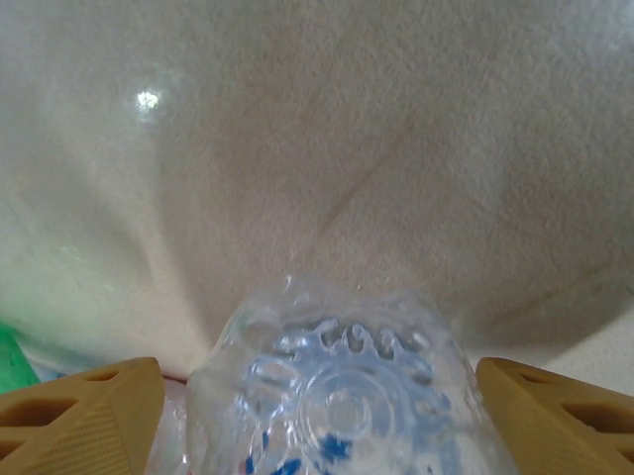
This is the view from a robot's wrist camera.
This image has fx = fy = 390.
the green bottle near x=16, y=371 horizontal side vs hand - left
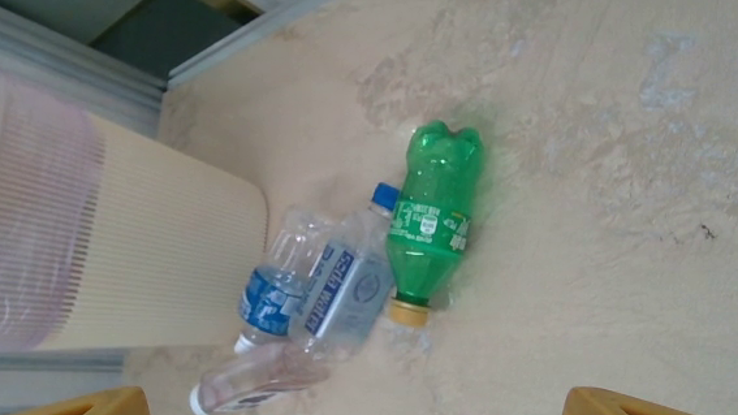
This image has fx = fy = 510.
the green bottle near x=434, y=212 horizontal side vs hand - right
